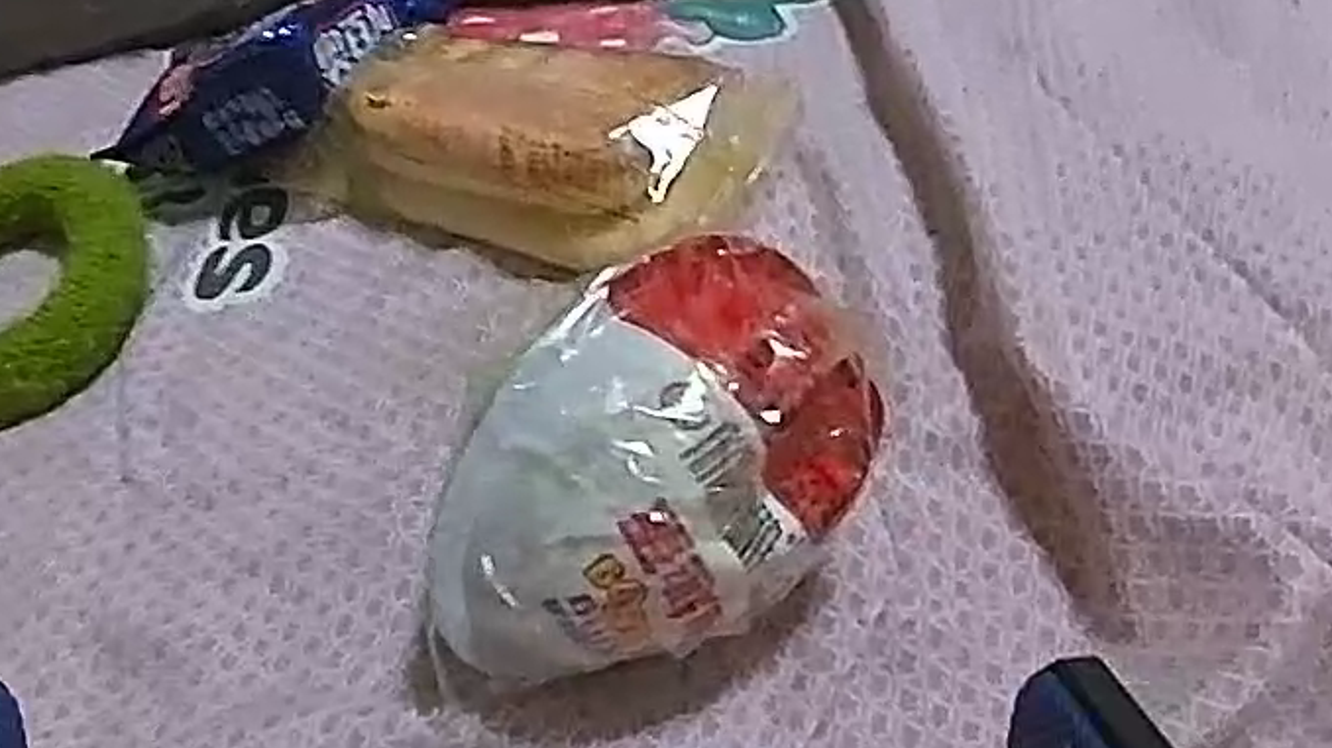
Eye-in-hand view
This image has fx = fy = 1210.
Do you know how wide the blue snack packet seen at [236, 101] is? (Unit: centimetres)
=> Approximately 2.7 cm
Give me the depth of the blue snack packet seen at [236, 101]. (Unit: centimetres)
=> Approximately 25.5 cm
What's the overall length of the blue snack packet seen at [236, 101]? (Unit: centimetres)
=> Approximately 9.0 cm
